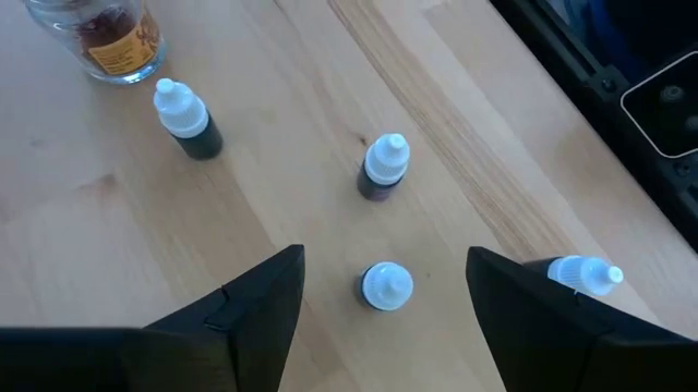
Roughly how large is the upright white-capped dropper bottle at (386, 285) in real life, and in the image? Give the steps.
Physical size ≈ 1.7 cm
Edge pixels: (386, 261), (386, 310)
Size in pixels = 310 - 261 = 49 px
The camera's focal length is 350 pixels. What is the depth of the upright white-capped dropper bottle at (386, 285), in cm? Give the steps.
Depth = focal length · physical size / size in pixels = 350 · 1.7 / 49 = 12.1 cm
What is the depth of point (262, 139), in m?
0.176
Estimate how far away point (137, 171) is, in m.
0.165
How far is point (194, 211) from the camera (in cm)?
16.3
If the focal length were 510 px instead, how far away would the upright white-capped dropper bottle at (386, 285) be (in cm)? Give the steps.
Depth = focal length · physical size / size in pixels = 510 · 1.7 / 49 = 17.7 cm
